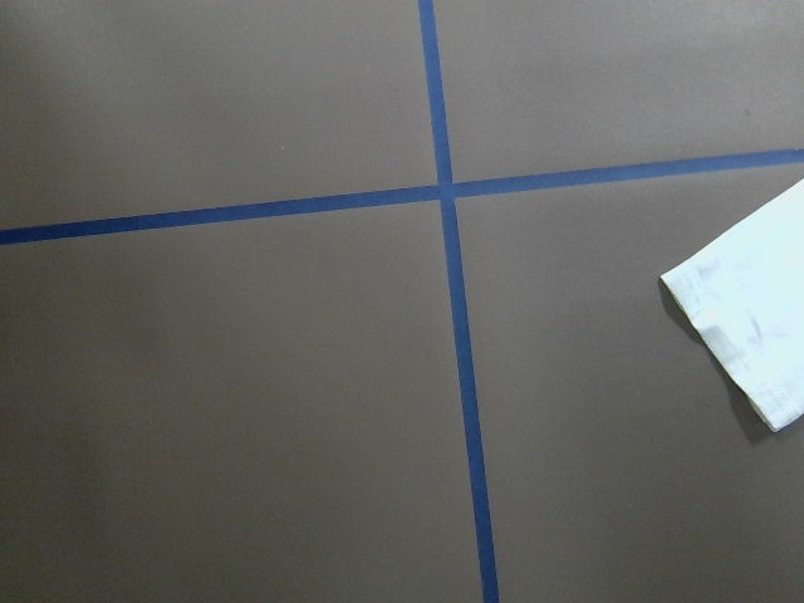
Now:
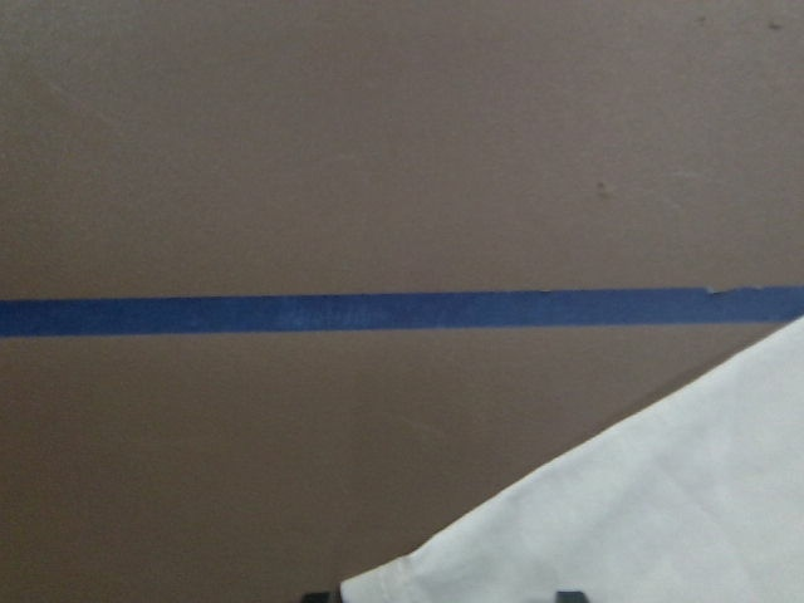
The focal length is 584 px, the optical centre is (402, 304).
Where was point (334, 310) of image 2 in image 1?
[647, 168]
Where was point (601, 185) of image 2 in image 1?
[749, 110]
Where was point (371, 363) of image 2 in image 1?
[664, 188]
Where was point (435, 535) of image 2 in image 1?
[698, 252]
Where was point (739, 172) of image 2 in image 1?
out of view
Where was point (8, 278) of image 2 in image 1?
[514, 166]
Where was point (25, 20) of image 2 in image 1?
[506, 62]
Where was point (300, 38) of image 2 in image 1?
[619, 60]
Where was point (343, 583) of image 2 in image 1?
[663, 274]
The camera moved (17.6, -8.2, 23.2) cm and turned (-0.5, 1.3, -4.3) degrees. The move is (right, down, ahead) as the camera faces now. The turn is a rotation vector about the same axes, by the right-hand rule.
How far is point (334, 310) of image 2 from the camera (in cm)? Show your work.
In image 1: (647, 168)
Lens distortion: small
Corrected for the turn = (647, 168) rotated by (0.5, -1.3, 4.3) degrees = (642, 182)
Parallax in x = 642 − 334 = 308 px
Pixels from centre = 642 − 402 = 240 px
Depth = (focal length × move right − pixels from centre × move ahead) / parallax = (584 × 17.6 − 240 × 23.2) / 308 = (10278.4 − 5568) / 308 = 4710.4 / 308 = 15.3 cm
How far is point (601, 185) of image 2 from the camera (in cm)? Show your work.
In image 1: (749, 110)
Lens distortion: small
Corrected for the turn = (749, 110) rotated by (0.5, -1.3, 4.3) degrees = (746, 133)
Parallax in x = 746 − 601 = 145 px
Pixels from centre = 746 − 402 = 344 px
Depth = (focal length × move right − pixels from centre × move ahead) / parallax = (584 × 17.6 − 344 × 23.2) / 145 = (10278.4 − 7980.8) / 145 = 2297.6 / 145 = 15.8 cm
